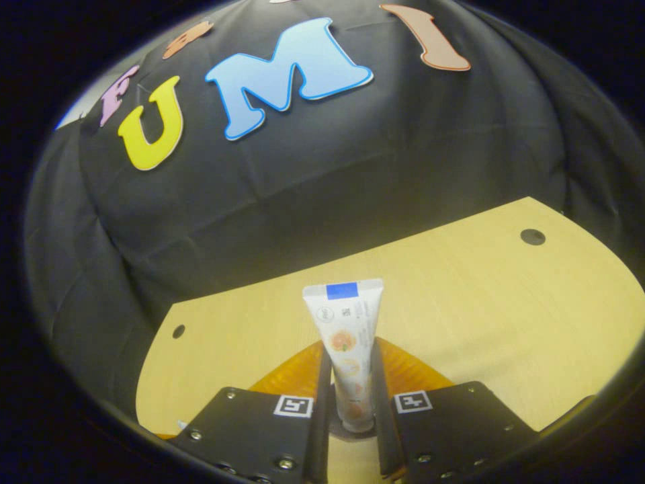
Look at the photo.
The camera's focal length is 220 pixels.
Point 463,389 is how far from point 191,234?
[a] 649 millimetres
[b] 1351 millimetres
a
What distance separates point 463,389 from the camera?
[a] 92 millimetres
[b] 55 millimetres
b
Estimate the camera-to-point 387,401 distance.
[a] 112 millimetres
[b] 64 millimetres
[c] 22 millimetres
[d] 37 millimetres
b
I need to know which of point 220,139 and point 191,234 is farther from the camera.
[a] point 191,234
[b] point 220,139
a
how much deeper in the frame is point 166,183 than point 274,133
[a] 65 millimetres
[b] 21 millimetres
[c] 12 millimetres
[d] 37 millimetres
a
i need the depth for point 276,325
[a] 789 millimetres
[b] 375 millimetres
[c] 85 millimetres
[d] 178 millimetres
b
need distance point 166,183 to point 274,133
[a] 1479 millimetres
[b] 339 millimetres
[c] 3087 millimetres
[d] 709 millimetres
b
